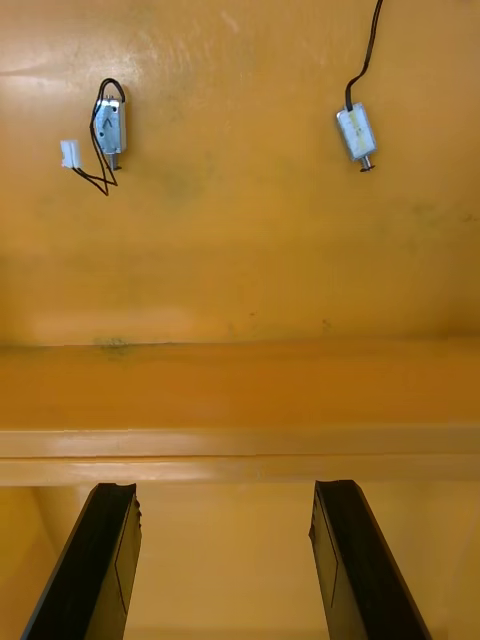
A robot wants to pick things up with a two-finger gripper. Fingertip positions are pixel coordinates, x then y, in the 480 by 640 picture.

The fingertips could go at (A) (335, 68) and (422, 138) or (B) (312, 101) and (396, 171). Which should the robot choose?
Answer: B

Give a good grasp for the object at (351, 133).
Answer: [[318, 154], [391, 118]]

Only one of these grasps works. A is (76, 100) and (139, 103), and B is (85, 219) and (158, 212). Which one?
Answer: A

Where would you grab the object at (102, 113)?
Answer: [[50, 128], [166, 116]]

